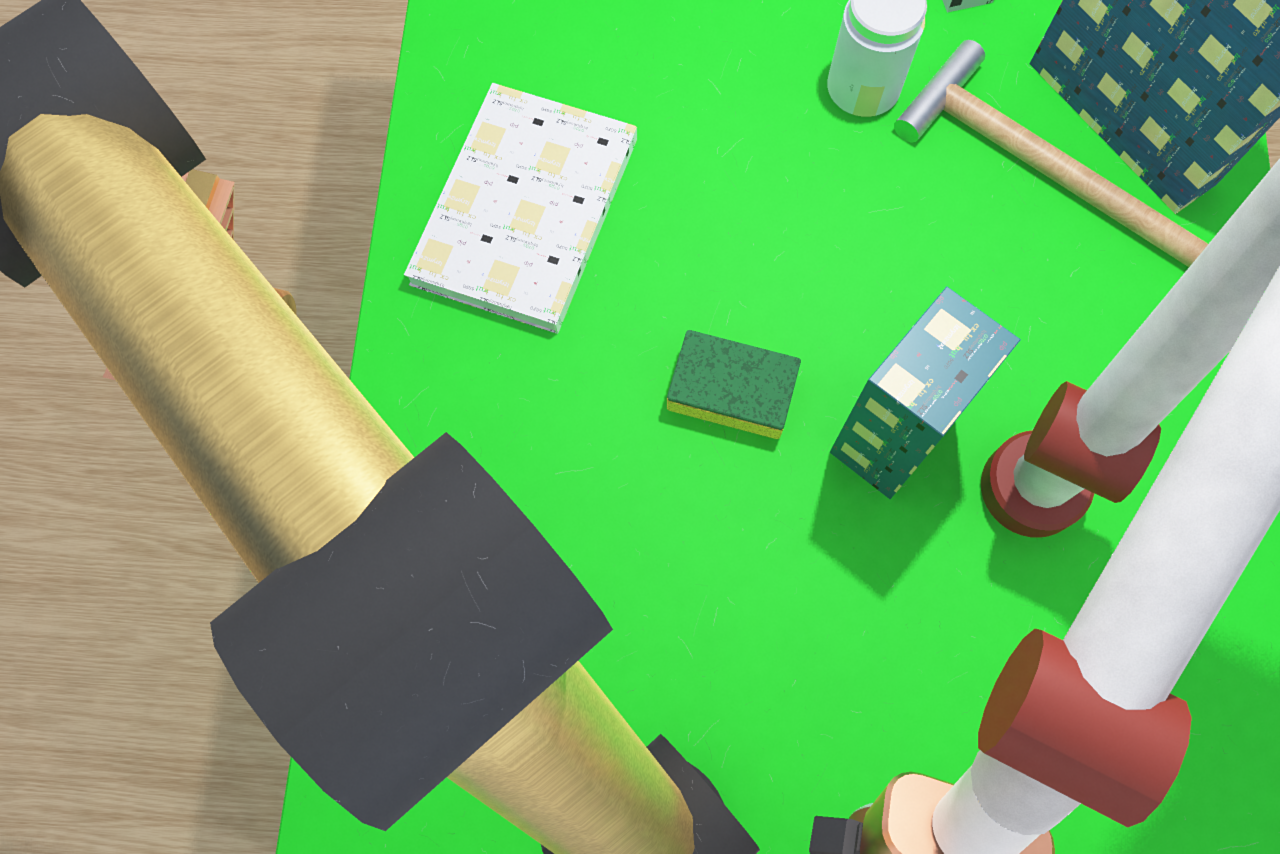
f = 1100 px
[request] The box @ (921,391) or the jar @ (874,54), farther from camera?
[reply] the jar
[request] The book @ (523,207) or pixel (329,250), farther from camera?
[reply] pixel (329,250)
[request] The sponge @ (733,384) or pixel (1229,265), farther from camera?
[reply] the sponge @ (733,384)
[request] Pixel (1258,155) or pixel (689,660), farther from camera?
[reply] pixel (1258,155)
